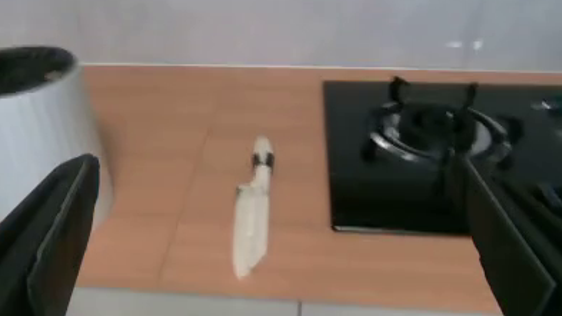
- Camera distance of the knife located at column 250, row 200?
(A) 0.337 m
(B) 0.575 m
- (B) 0.575 m
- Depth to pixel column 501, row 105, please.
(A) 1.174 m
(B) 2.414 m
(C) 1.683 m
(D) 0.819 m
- (D) 0.819 m
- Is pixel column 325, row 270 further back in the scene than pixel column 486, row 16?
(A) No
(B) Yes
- (A) No
